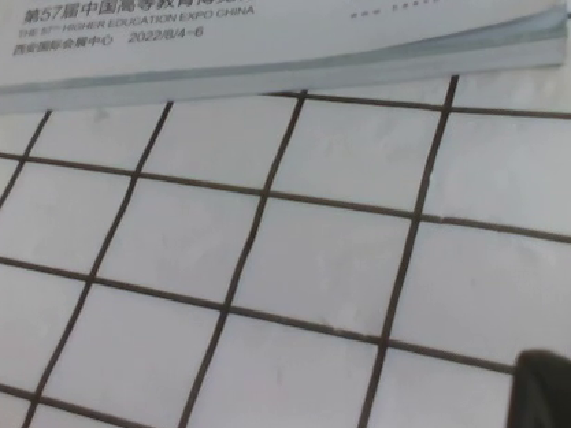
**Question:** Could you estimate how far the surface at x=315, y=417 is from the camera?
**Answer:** Around 23.1 cm

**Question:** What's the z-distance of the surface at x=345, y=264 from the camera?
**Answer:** Around 25.3 cm

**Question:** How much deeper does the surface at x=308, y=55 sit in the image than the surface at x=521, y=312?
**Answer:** Around 5.0 cm

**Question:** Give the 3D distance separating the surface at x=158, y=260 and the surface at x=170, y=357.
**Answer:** Around 3.5 cm

